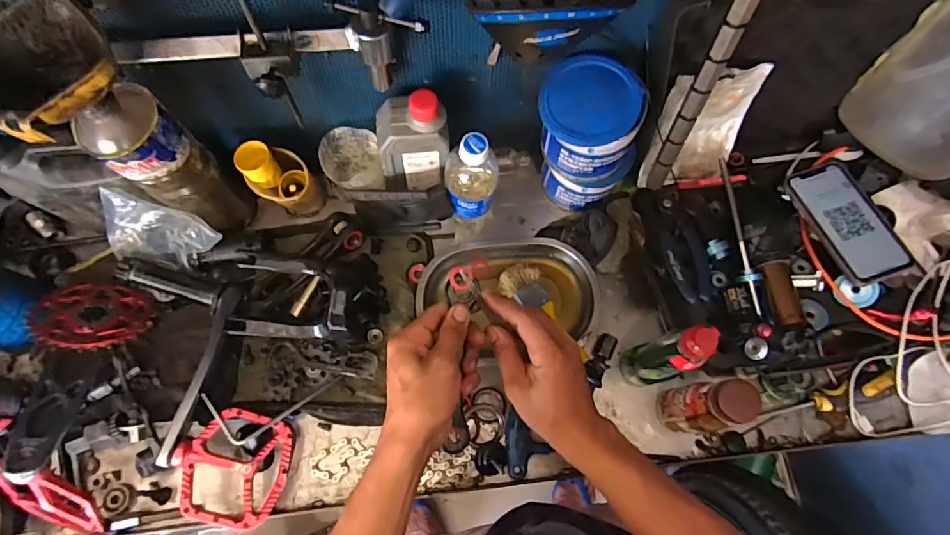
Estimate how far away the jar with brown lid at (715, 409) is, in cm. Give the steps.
Edge pixels: (657, 413), (762, 401)
True size ≈ 11.0 cm
Apparent size = √((762 − 657)² + (413 − 401)²) = 106 px
Focal length ≈ 490 px
Distance = focal length × true size ÷ apparent size = 490 × 11.0 ÷ 106 = 50.8 cm
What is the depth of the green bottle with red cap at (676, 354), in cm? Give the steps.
Edge pixels: (620, 371), (721, 337)
True size ≈ 11.2 cm
Apparent size = √((721 − 620)² + (371 − 337)²) = 107 px
Distance = focal length × true size ÷ apparent size = 490 × 11.2 ÷ 107 = 51.3 cm
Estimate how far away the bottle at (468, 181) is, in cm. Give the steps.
Edge pixels: (471, 131), (471, 219)
True size ≈ 10.3 cm
Apparent size = 219 − 131 = 88 px
Distance = focal length × true size ÷ apparent size = 490 × 10.3 ÷ 88 = 57.4 cm
